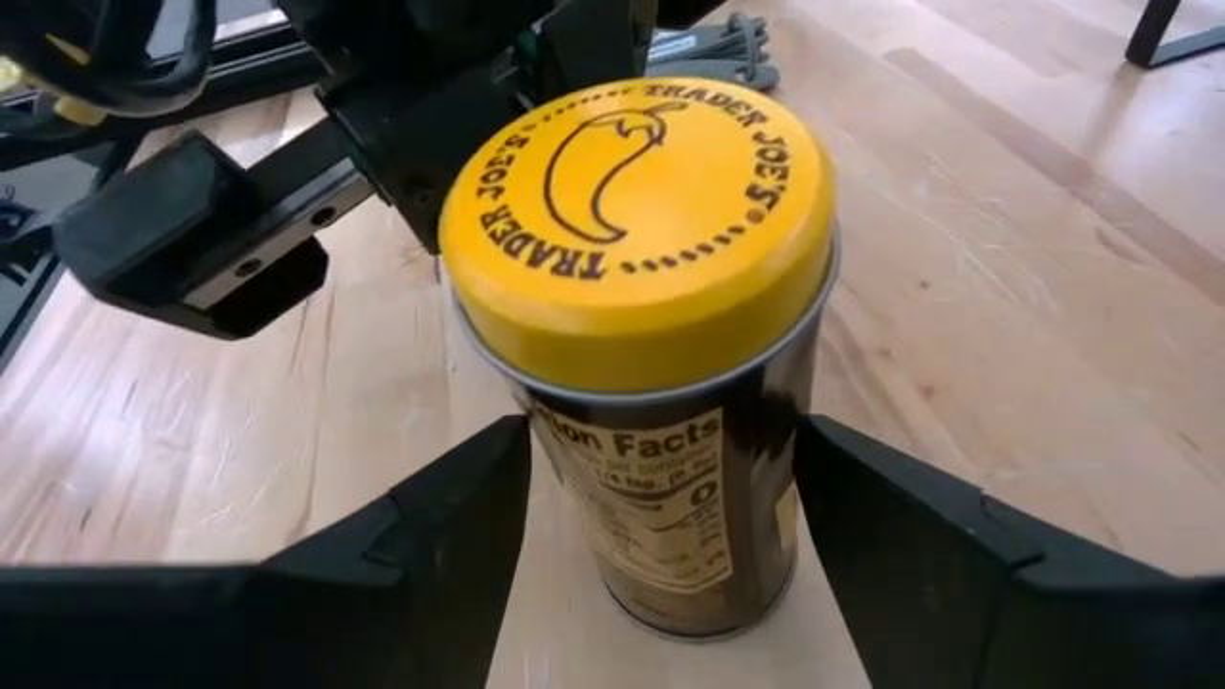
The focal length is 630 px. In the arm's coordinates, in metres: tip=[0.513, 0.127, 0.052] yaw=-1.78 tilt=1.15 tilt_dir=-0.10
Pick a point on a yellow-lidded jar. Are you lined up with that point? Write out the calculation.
Yellow-lidded jar: pixel (640, 209)
Going straight down, the gripper lands at: (671, 451)
Error right in the image ≈ 0.004 m
Error up in the image ≈ -0.004 m
Image right, in the arm's axes = (cos(yaw), sin(yaw)) = (cos(-1.78), sin(-1.78)) = (-0.208, -0.978)
Image up, in the arm's axes = (-sin(yaw), cos(yaw)) = (0.978, -0.208)
Move = error right · image right + error up · image up = 0.004 · (-0.208, -0.978) + (-0.004) · (0.978, -0.208) = (-0.005, -0.003) m
Goal = tip + move = (0.513, 0.127) + (-0.005, -0.003) = (0.508, 0.124) m
Distance to move = √((-0.005)² + (-0.003)²) = 0.006 m
Lined up (within 0.02 m)? 0.006 < 0.02, so yes
